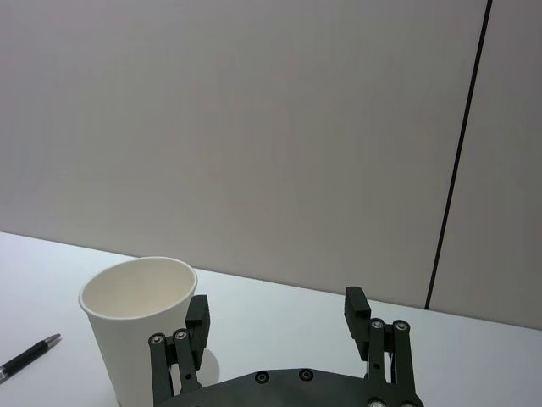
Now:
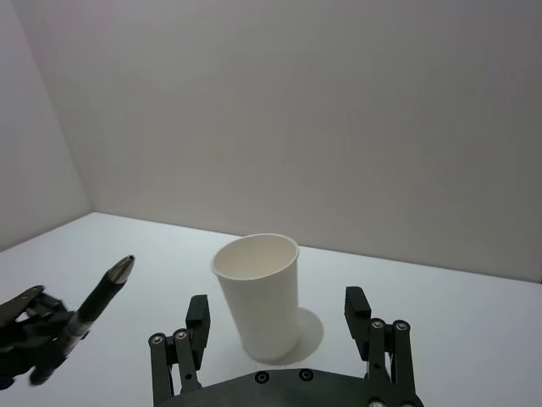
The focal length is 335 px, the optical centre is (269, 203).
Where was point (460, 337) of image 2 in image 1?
[355, 363]
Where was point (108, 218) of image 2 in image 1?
out of view
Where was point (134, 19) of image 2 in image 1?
out of view
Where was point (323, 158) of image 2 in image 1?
[223, 176]
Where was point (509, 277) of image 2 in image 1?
[393, 299]
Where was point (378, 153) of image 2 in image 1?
[280, 174]
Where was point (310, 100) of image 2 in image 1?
[212, 111]
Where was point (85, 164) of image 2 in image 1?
out of view
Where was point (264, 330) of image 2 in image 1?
[147, 378]
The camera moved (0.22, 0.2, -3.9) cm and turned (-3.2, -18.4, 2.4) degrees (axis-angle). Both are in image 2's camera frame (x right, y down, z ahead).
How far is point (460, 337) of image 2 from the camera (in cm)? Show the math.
In image 1: (355, 363)
Lens distortion: small
Corrected for the turn = (355, 363) rotated by (3.2, 18.4, -2.4) degrees = (488, 356)
Shift in x = 488 - 460 = 28 px
Pixels from centre = 488 - 269 = 219 px
Depth = (focal length × move right - pixels from centre × move ahead) / shift = (335 × 0.22 - 219 × (-3.9)) / 28 = (73.7 - (-854.1)) / 28 = 927.8 / 28 = 33.1 cm
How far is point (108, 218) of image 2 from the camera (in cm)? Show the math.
In image 1: out of view, so can't triangulate
Depth by eye ≈ 81.6 cm
